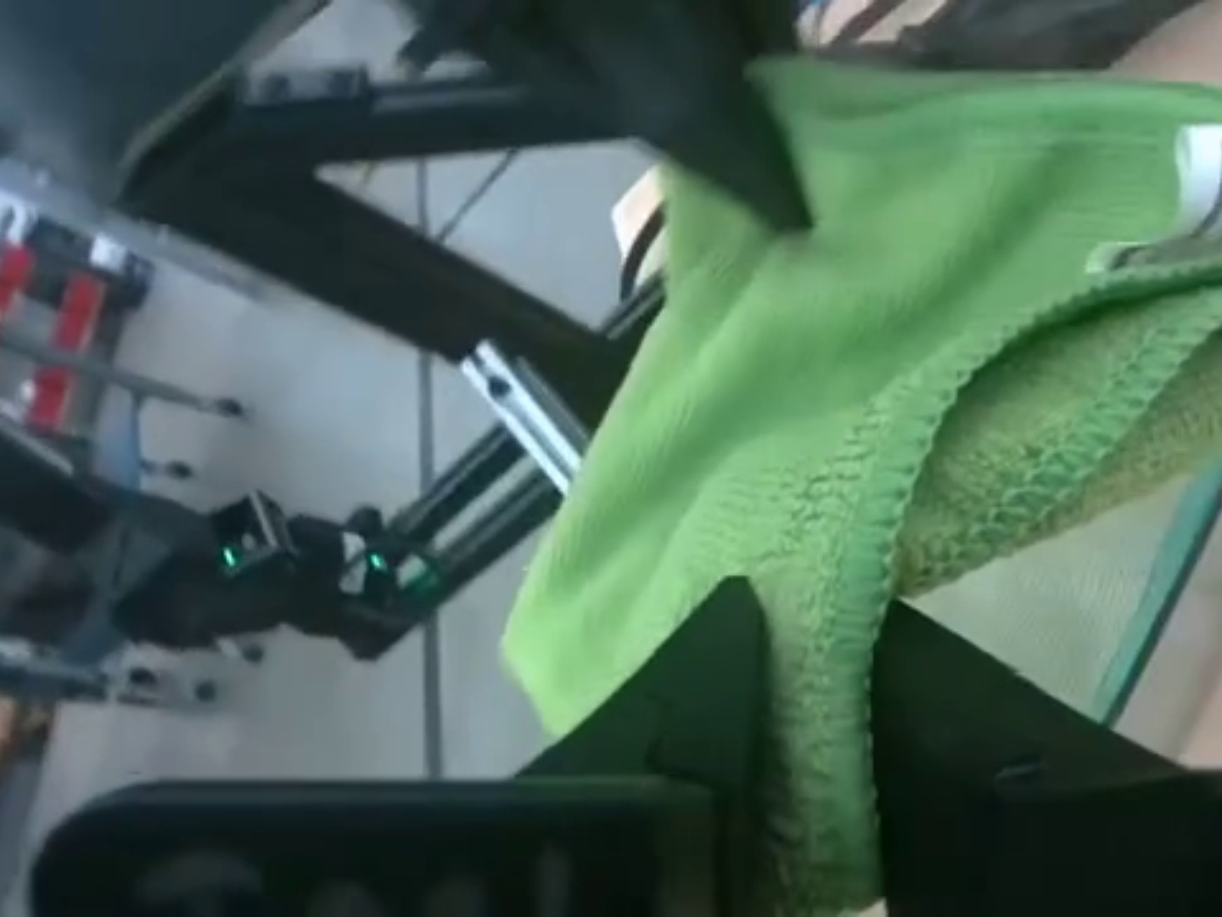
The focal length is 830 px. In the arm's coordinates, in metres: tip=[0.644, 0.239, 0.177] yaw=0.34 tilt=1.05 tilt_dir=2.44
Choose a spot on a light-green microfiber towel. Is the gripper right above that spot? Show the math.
Light-green microfiber towel: at (910, 393)
Where the gripper would land: (1171, 757)
Error right in the picture ≈ 0.026 m (measured in the arm's xy plane; from this camera angle, the point appears left of the landing spot)
Error up in the picture ≈ 0.016 m
Picture right, in the arm's axes = (cos(yaw), sin(yaw)) = (cos(0.34), sin(0.34)) = (0.943, 0.333)
Picture up, in the arm's axes = (-sin(yaw), cos(yaw)) = (-0.333, 0.943)
Move = error right × picture right + error up × picture up = 0.026 × (0.943, 0.333) + 0.016 × (-0.333, 0.943) = (0.019, 0.024) m
Goal = tip + move = (0.644, 0.239) + (0.019, 0.024) = (0.663, 0.263) m
Distance to move = √(0.019² + 0.024²) = 0.031 m
Lined up (within 0.02 m)? 0.031 ≥ 0.02, so no
